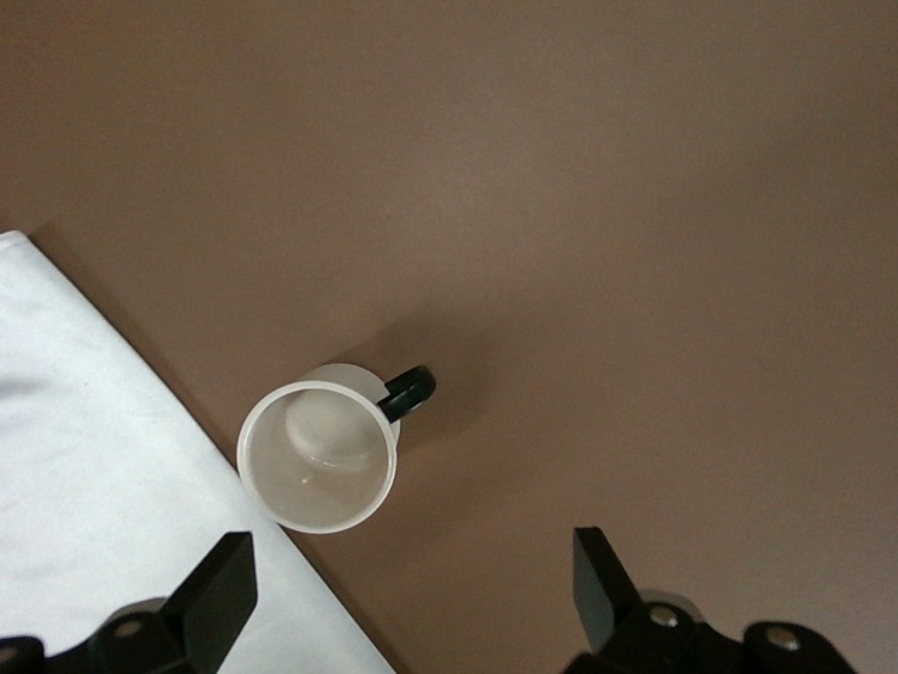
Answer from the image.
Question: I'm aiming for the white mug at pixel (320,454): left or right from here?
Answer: left

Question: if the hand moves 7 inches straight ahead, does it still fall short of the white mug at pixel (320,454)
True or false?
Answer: True

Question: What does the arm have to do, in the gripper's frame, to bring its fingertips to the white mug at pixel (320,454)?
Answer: 3.5 inches to the left, 2.3 inches down and 9.8 inches forward

